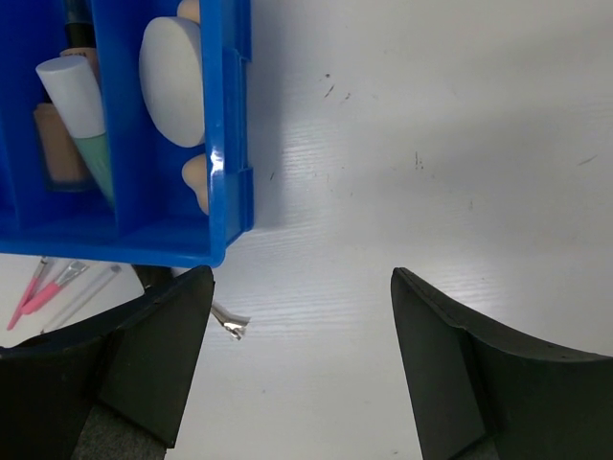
The blue tray located at (156, 225) is positioned to the gripper's left.
Projected onto the approach axis, the distance from the fingertips to the blue tray located at (156, 225) comes to 0.116 metres.
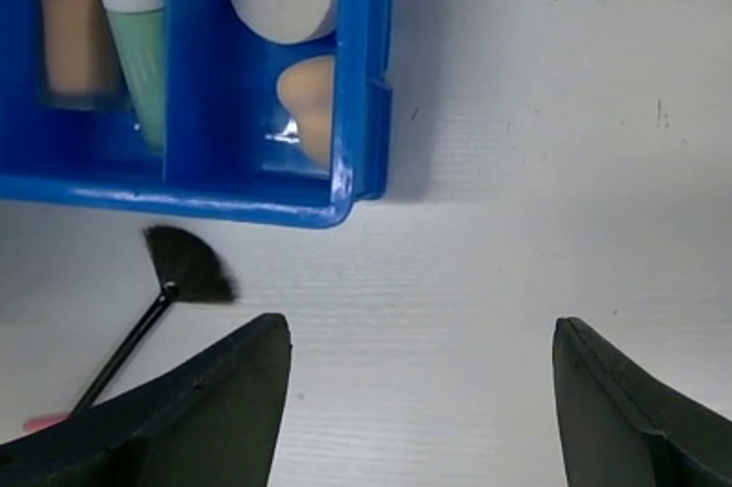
The black brush located at (193, 276) is positioned to the gripper's left.
Projected onto the approach axis, the distance from the fingertips to the black brush located at (193, 276) comes to 0.149 metres.
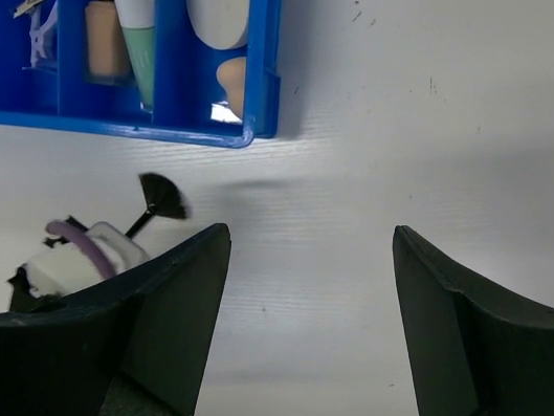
The mint-green tube located at (140, 40) is positioned to the gripper's left.
Projected onto the approach axis, the distance from the fingertips to the mint-green tube located at (140, 40) comes to 0.206 metres.
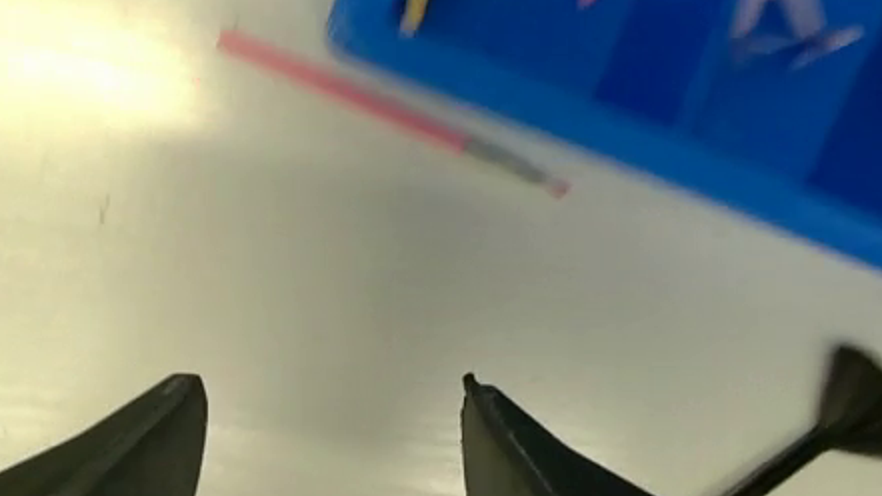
The blue tray located at (851, 151) is positioned to the gripper's right.
Projected onto the approach axis, the distance from the fingertips to the blue tray located at (851, 151) comes to 0.115 metres.
